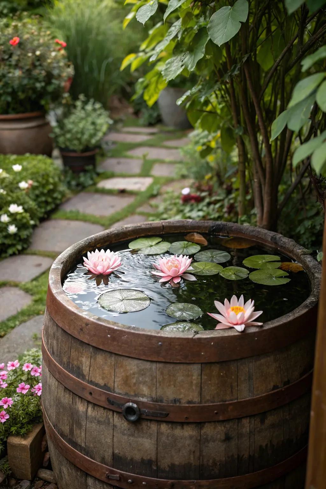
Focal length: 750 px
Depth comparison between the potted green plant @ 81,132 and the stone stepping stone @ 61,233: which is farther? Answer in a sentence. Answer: The potted green plant is the farther one.
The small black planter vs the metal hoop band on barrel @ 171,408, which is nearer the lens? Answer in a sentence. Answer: The metal hoop band on barrel is the nearer one.
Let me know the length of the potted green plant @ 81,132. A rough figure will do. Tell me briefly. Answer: Around 41 cm long.
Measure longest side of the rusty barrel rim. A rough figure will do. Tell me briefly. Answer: Probably 69 cm.
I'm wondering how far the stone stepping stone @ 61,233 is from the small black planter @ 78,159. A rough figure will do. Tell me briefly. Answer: Somewhere around 84 cm.
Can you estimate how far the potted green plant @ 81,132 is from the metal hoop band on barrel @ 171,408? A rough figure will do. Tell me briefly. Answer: Around 266 cm.
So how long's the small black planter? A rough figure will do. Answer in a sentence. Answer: I'd say 19 cm.
